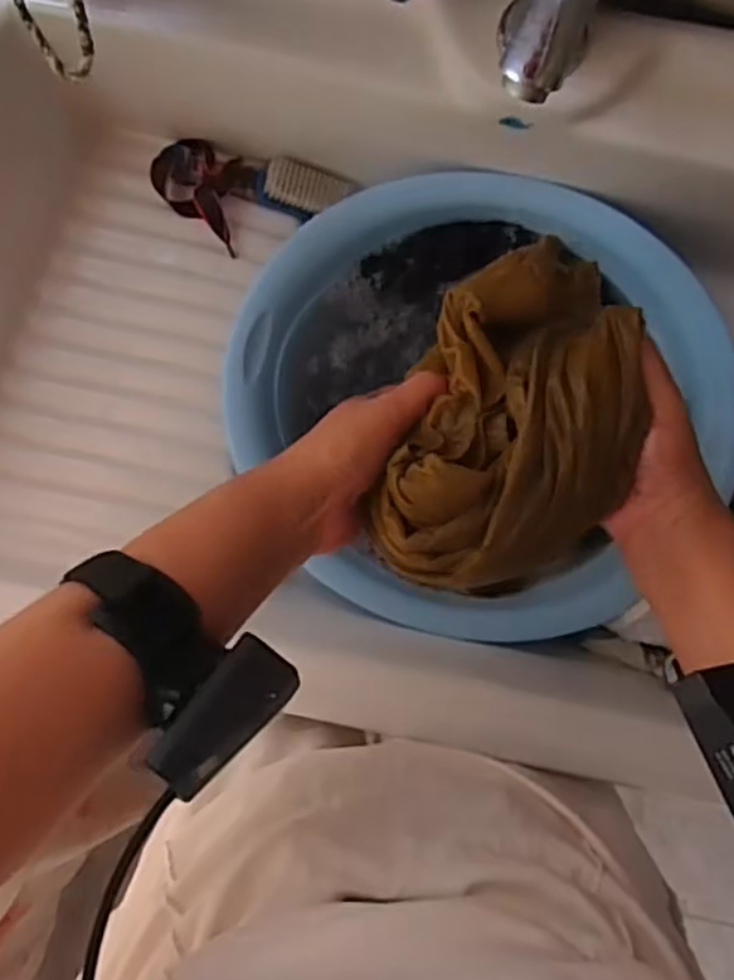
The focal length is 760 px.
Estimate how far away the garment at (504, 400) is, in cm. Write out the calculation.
Edges: (558, 240), (421, 586)
Real size ≈ 19.6 cm
Size in the image = √((558 - 421)² + (586 - 240)²) = 372 px
Distance = focal length × real size / size in the image = 760 × 19.6 / 372 = 40.0 cm
